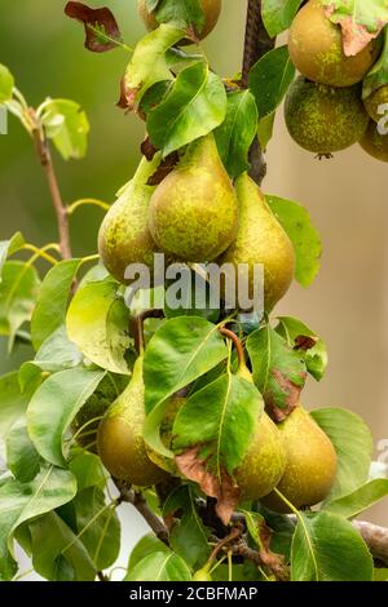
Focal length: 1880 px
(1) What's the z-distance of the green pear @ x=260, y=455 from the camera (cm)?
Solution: 130.4 cm
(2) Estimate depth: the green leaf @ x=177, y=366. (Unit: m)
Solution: 1.332 m
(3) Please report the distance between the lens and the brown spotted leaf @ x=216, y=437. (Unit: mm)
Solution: 1305 mm
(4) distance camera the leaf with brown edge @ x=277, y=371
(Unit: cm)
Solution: 138.1 cm
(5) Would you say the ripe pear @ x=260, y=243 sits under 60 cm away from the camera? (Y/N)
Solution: N
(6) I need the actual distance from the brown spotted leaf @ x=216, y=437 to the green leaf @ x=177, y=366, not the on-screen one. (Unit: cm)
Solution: 6.2 cm
